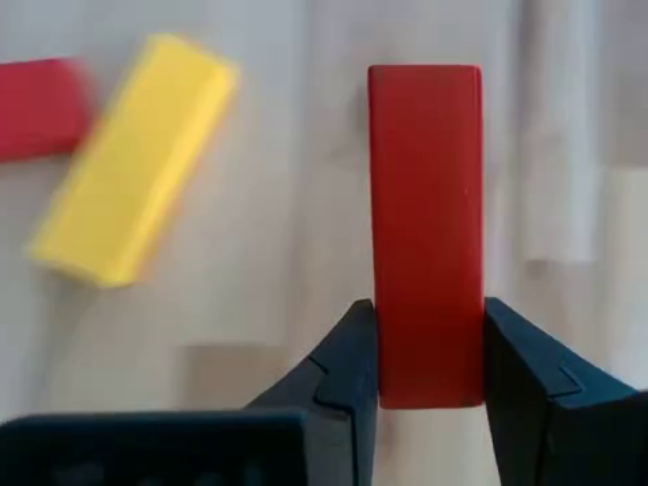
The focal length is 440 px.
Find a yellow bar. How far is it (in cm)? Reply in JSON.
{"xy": [141, 149], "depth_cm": 15.0}
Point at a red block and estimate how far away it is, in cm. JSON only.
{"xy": [423, 96], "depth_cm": 9.0}
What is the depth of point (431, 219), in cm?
9.1
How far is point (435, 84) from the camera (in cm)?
9.0
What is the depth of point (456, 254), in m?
0.091
